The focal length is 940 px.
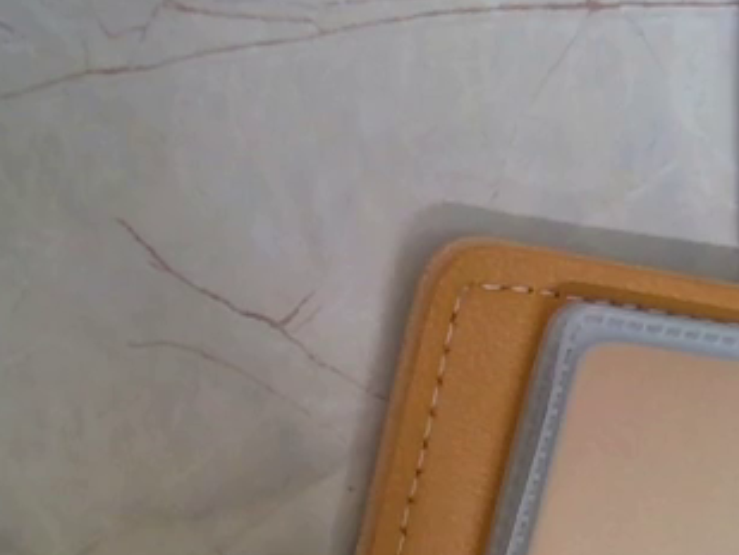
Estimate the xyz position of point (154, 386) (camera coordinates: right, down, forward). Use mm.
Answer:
(-18, 9, 78)

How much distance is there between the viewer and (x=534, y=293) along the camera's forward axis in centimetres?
8.5

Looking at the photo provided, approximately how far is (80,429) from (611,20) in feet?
0.194

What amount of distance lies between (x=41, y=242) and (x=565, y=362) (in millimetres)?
47

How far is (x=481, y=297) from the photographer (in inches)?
3.31

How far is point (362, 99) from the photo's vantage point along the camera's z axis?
81 mm

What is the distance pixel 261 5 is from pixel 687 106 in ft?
0.140

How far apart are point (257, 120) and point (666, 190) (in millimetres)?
41

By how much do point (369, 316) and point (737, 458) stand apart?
0.042 meters

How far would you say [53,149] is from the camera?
7.2cm

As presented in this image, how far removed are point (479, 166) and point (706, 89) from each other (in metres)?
0.025

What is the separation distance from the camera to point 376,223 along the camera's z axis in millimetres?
83

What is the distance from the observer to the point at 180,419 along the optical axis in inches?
3.14

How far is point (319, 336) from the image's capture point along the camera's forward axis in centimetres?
8.3

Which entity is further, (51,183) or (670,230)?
(670,230)

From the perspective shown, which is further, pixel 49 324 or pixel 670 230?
pixel 670 230

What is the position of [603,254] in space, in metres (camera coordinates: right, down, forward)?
(0.023, -0.002, 0.093)

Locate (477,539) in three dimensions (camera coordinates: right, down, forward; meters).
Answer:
(0.010, 0.025, 0.088)

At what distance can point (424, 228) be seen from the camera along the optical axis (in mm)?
85

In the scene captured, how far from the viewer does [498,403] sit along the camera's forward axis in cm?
8.6
